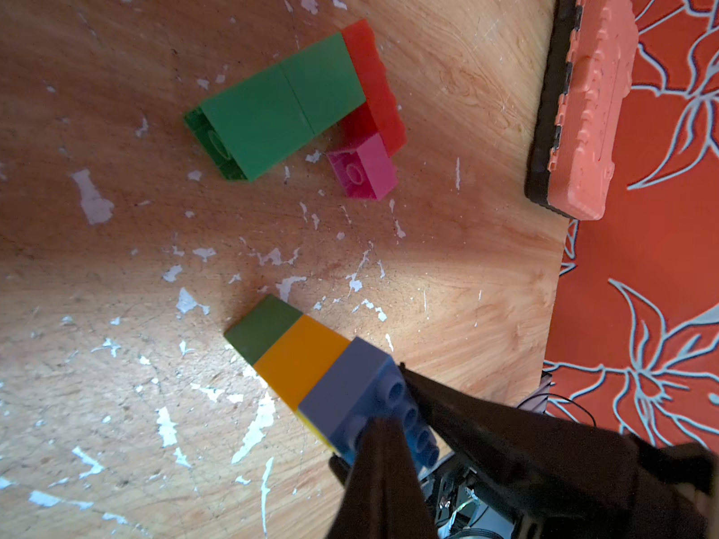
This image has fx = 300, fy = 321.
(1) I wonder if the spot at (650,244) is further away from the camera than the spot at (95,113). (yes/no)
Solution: yes
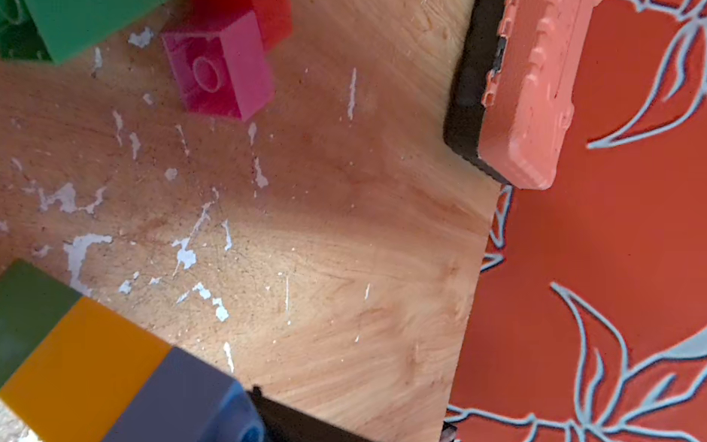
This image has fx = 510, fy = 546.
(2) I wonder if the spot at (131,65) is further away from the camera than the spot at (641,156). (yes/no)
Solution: no
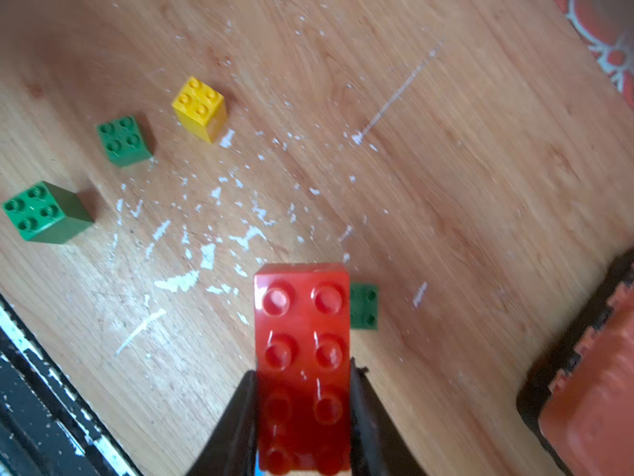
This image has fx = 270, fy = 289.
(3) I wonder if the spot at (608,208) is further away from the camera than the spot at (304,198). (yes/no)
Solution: yes
